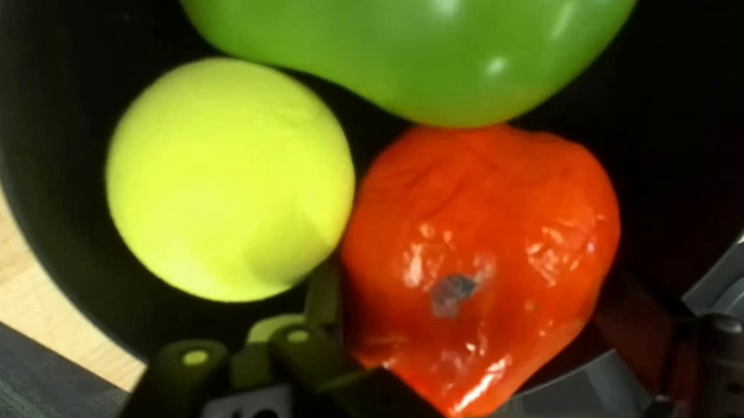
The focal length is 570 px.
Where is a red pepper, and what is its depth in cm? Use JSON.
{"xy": [482, 236], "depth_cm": 13.3}
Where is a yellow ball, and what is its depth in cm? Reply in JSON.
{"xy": [230, 166], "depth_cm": 12.5}
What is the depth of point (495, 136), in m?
0.144
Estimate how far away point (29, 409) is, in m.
1.388
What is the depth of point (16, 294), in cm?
20.1
